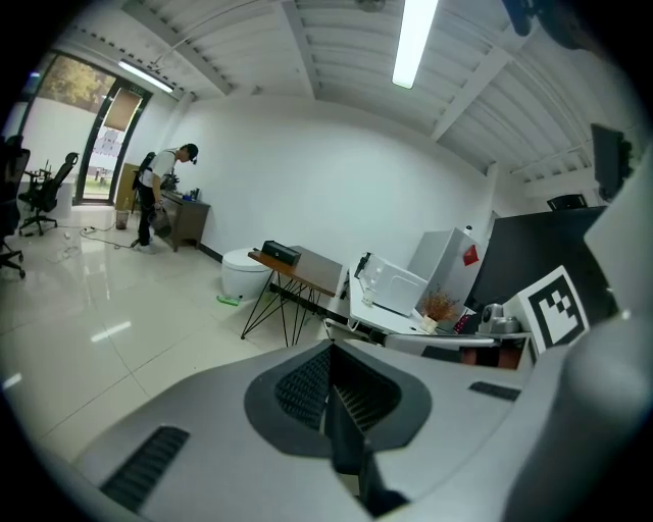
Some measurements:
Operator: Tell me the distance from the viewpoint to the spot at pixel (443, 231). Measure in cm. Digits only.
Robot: 117
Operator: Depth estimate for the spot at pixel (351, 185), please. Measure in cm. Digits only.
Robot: 164
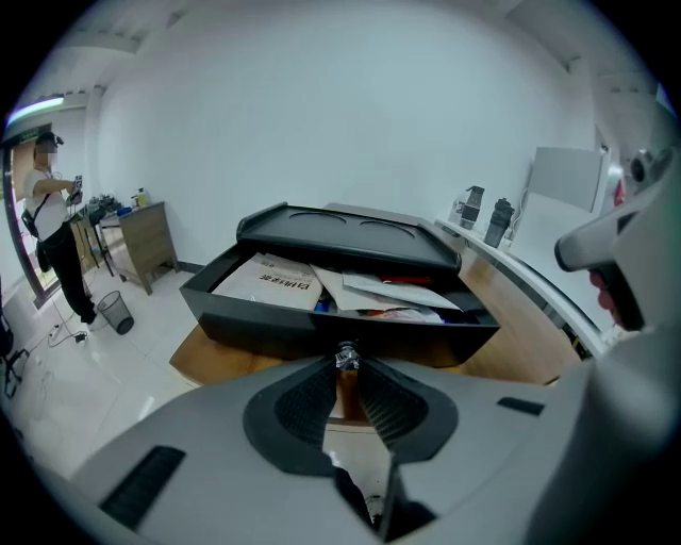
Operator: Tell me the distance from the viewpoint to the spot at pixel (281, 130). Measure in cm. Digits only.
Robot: 70
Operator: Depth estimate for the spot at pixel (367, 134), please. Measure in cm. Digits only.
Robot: 70
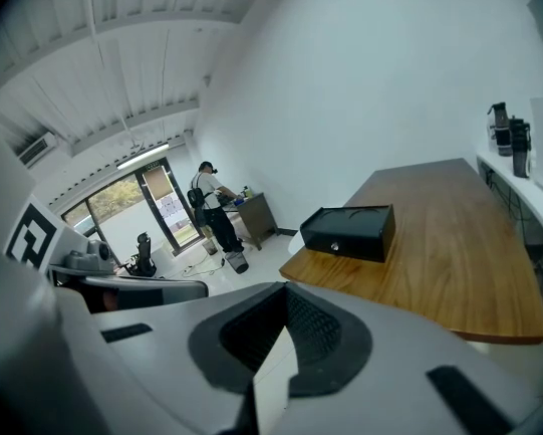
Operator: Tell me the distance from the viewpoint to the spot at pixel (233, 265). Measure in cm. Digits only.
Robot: 184
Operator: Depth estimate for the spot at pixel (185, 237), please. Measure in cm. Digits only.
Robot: 406
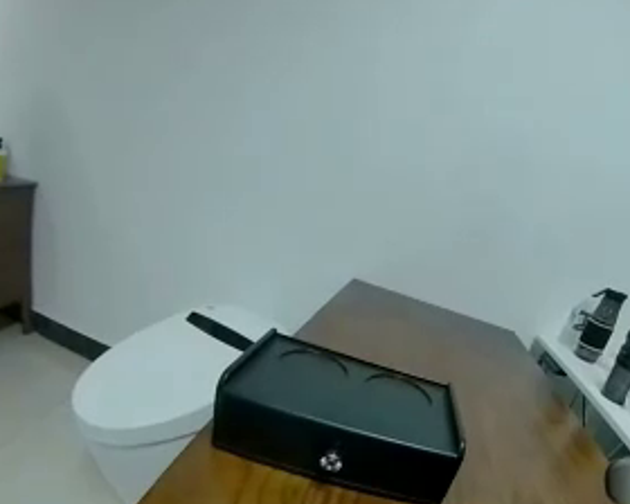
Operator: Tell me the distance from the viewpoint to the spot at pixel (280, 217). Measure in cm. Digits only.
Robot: 120
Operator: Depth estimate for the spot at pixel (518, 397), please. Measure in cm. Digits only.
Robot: 52
